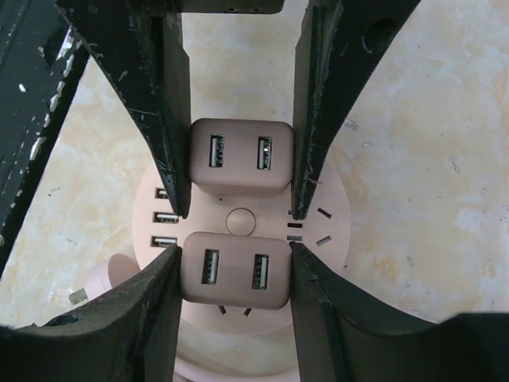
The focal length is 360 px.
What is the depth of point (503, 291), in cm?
19.7
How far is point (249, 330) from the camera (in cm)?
17.2
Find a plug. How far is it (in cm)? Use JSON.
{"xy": [235, 267], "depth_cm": 12.8}
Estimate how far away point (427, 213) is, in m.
0.203
